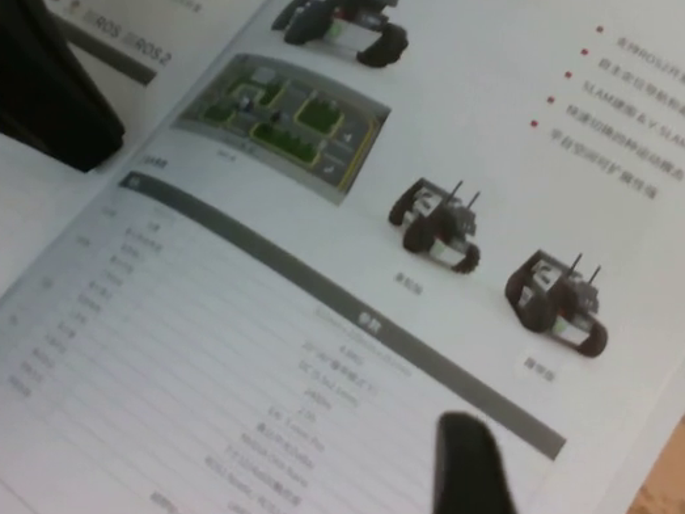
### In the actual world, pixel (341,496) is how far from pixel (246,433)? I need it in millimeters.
~34 mm

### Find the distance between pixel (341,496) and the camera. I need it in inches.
~9.1 in

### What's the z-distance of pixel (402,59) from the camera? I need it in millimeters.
~288 mm

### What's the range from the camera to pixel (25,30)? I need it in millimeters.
~228 mm

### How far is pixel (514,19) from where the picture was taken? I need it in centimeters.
~29.2 cm

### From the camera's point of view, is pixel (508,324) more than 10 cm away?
yep

